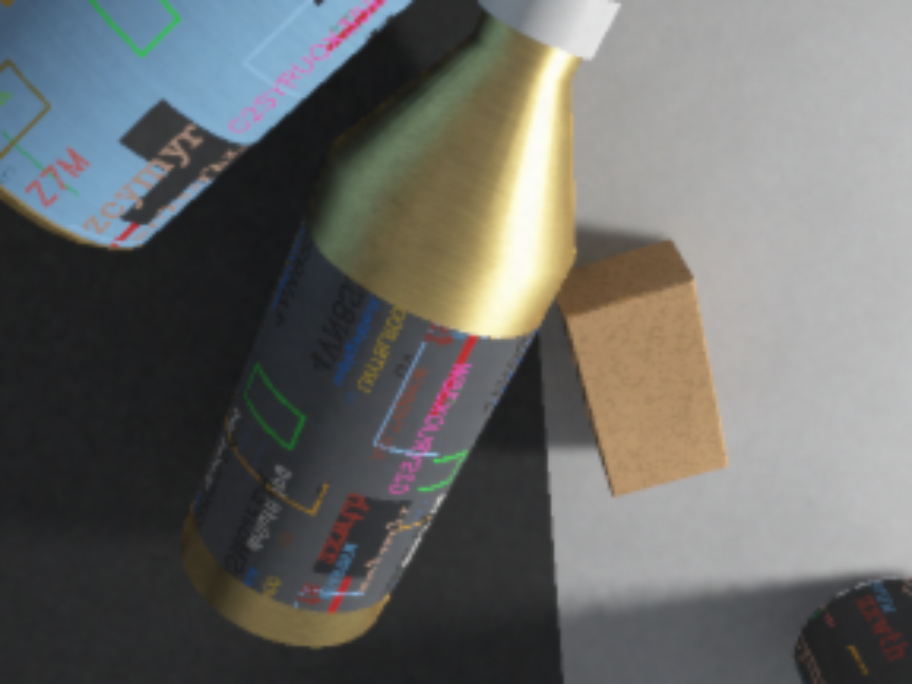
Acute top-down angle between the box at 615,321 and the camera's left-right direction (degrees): 73
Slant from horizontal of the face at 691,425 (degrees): 0
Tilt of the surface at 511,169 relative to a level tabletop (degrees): 31
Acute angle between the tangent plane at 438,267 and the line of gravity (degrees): 83
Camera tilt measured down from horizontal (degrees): 61
